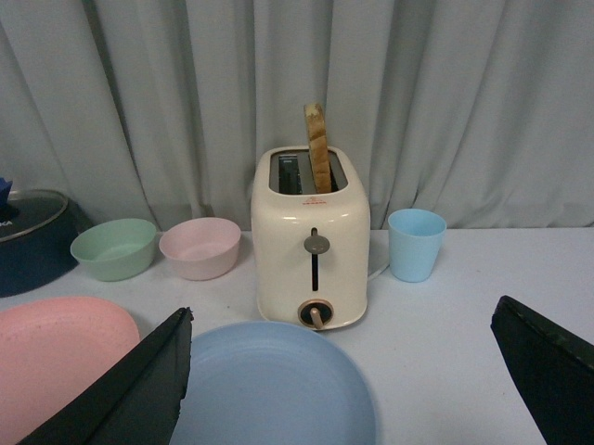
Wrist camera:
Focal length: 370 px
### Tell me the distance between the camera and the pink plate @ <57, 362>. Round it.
about 0.40 m

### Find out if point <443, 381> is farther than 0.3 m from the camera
yes

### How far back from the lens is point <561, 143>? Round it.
about 0.53 m

